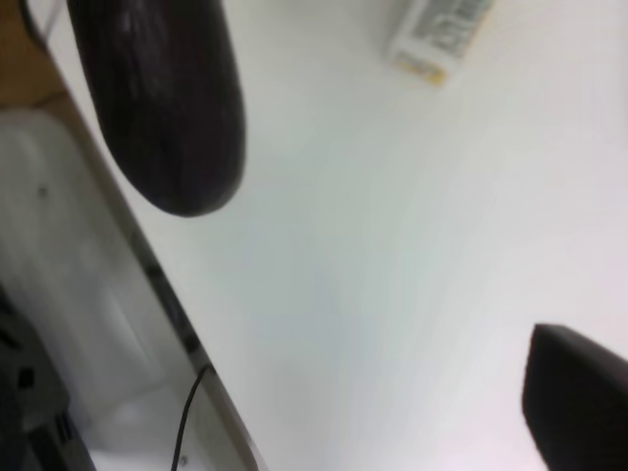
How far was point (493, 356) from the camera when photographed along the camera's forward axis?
0.39m

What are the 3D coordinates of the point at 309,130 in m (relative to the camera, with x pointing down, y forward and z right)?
(-0.076, 0.387, -0.007)

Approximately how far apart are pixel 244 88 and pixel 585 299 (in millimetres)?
253

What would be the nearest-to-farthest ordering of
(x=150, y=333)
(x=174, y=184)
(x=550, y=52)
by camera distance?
(x=174, y=184) < (x=550, y=52) < (x=150, y=333)

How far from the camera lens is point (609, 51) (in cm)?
37.0

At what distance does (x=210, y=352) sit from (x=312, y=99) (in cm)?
17.8

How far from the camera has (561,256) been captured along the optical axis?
14.92 inches

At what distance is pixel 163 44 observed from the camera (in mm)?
155

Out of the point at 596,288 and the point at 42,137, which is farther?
the point at 42,137

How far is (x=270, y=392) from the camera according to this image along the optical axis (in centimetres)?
39.7

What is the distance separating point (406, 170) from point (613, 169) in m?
0.13

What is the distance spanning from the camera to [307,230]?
391 mm

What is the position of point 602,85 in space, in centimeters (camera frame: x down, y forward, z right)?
(-9.9, 37.1, 17.3)

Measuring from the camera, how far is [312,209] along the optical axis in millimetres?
390

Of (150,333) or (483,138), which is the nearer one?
(483,138)

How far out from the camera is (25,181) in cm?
58.8

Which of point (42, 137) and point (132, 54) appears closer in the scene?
point (132, 54)

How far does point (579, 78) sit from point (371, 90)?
127 millimetres

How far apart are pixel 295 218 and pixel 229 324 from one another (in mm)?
83

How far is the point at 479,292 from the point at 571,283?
0.06 metres

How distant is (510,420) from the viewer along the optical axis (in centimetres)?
38.6

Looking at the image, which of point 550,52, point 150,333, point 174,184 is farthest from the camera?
point 150,333

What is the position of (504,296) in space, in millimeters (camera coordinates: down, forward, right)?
(31, 383, 117)
